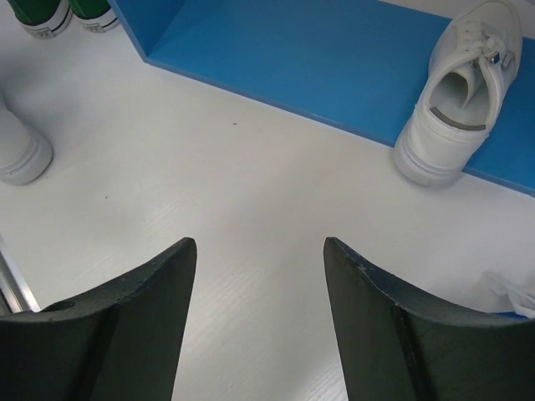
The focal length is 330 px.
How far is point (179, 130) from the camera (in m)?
0.40
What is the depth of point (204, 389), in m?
0.30
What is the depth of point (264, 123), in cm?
39.7
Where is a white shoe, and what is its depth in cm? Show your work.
Pixel: (474, 64)
Endpoints: (429, 77), (499, 108)
Apparent size = sqrt((499 - 429)^2 + (108 - 77)^2) = 77 px
Actual size: about 6.7 cm
Depth = focal length * actual size / apparent size = 330 * 6.7 / 77 = 28.7 cm
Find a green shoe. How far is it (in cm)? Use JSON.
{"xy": [43, 18], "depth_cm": 45.4}
